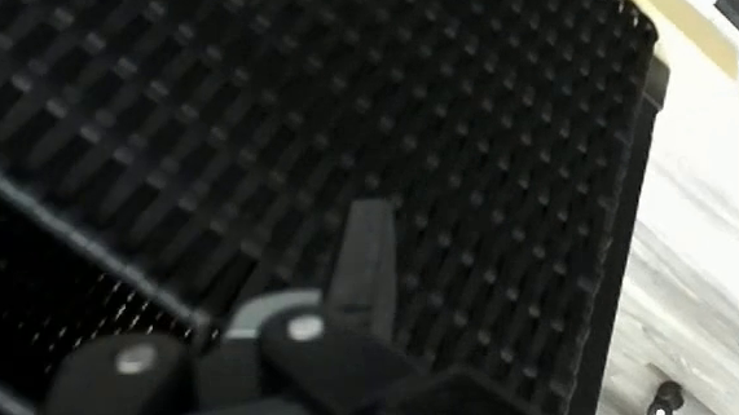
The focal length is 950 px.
The point at (713, 244) and the point at (272, 162): which is further from the camera?

The point at (713, 244)

Quick one: depth of the point at (423, 113), in mm?

332 mm

Is distance camera to the point at (8, 87) smaller than 400 mm? (yes/no)

Yes

Taking depth into account, what's the distance between the point at (272, 162) and the point at (713, 244), in mm?

1614 mm

